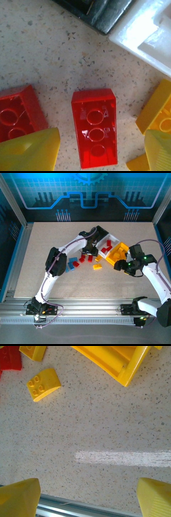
- camera view, up or down, to get the fingers pointed at the black bin at column 96, row 10
A) up
B) down
- A) up
- how far left-right is the red brick at column 94, row 132 relative to the hand
(Unit: inches)
- left: 0.2 inches
- Is the yellow brick at column 169, row 112 sitting left or right of the fingertips?
A) right
B) left
- A) right
- How far past the fingertips, in the pointing direction, is the yellow brick at column 169, row 112?
A) 0.9 inches
B) 9.0 inches
C) 1.9 inches
D) 4.1 inches
- A) 0.9 inches
- Question for the scene: gripper goes 0.8 inches ahead in its facing direction — is the black bin at column 96, row 10 still beyond it?
A) No
B) Yes
- A) No
- Forward distance along the approach axis, fingertips to the red brick at column 94, row 132 (inches)?
- 0.5 inches
